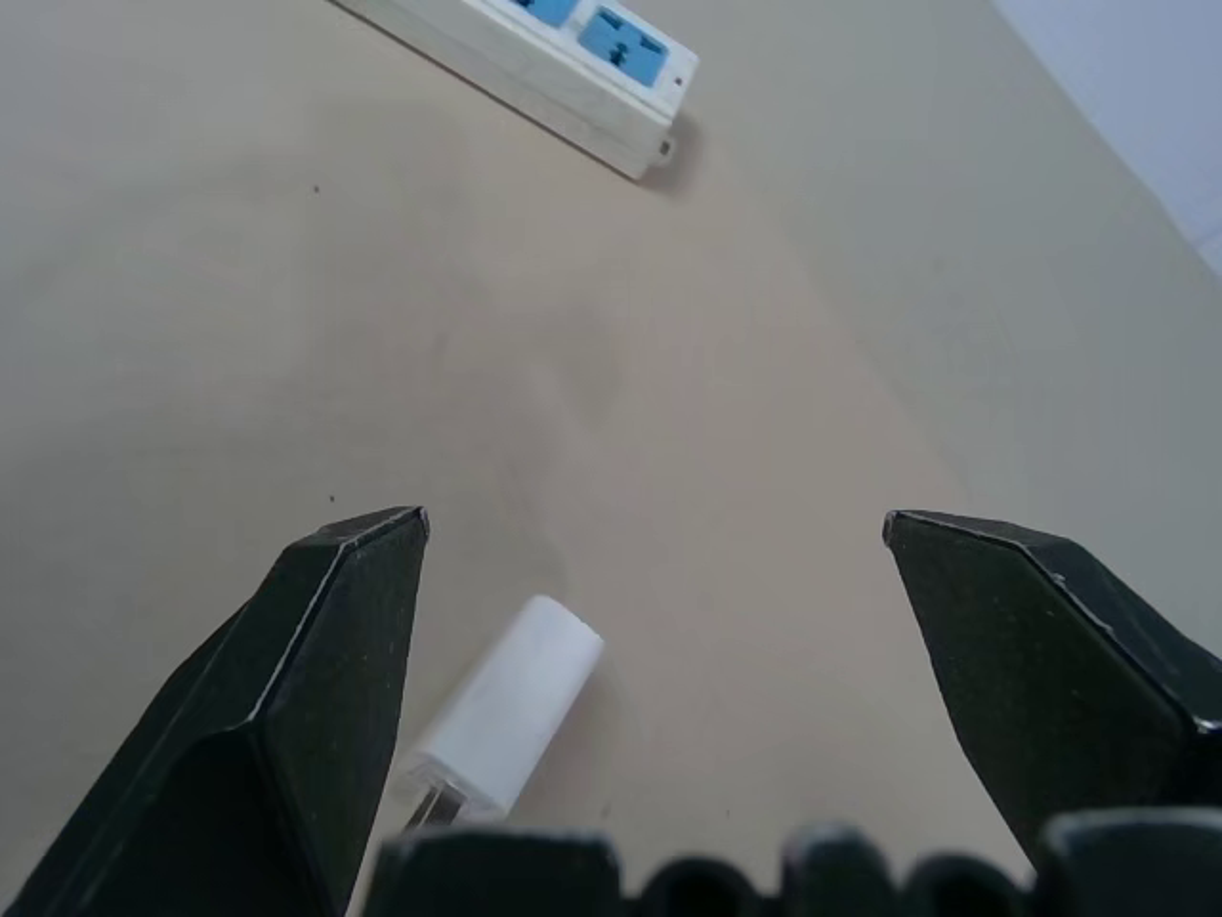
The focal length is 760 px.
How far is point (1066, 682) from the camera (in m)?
0.07
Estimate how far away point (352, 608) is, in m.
0.07
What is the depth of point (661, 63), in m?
0.30
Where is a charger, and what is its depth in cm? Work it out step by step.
Position in the image: (508, 702)
Edge pixels: (453, 695), (539, 760)
Size in the image = sqrt((539 - 453)^2 + (760 - 695)^2) = 108 px
Actual size: about 2.5 cm
Distance from the camera = focal length * actual size / size in the image = 760 * 2.5 / 108 = 17.6 cm
